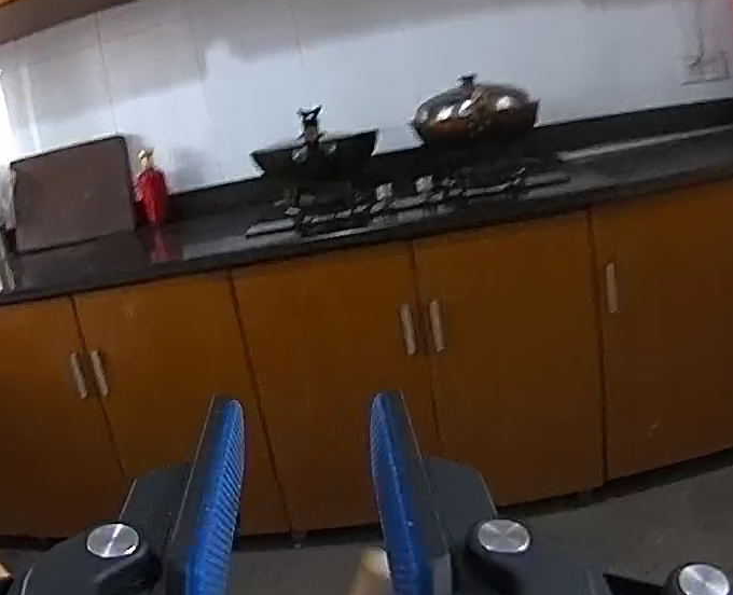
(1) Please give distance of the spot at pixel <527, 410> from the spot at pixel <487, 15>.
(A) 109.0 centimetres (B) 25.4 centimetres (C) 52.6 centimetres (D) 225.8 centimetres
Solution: (A)
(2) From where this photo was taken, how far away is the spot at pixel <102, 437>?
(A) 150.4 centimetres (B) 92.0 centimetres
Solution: (A)
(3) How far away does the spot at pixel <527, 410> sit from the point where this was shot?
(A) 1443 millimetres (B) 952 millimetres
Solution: (A)
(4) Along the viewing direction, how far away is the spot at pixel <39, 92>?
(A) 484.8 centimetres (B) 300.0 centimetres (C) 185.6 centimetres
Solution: (C)
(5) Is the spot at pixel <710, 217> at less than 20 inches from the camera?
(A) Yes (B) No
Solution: (B)
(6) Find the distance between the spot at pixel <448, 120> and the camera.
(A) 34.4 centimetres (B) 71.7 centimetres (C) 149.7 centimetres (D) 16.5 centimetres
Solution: (C)
